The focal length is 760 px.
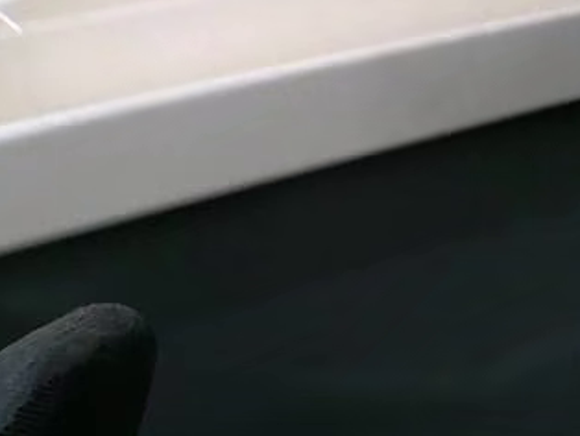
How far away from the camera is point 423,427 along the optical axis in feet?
0.529

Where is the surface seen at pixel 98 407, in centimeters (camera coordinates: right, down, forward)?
(-2.0, 2.0, 8.1)

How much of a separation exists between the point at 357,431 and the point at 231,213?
0.230 ft

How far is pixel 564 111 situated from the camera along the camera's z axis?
24.7cm

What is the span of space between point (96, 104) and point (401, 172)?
88 millimetres

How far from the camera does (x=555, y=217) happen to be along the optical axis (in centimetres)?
21.1

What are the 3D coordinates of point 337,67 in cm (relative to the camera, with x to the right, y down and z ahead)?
(1.2, -3.6, 18.2)

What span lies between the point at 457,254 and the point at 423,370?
3.9 centimetres

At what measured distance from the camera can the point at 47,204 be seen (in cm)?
16.8

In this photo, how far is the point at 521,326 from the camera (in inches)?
7.17

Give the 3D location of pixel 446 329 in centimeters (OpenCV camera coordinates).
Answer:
(3.8, 2.7, 18.1)

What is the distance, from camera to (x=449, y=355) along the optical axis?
175mm

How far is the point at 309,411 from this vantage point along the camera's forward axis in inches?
6.41

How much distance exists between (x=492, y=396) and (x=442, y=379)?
12mm

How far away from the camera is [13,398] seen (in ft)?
0.234

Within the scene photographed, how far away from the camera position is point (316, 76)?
181 millimetres
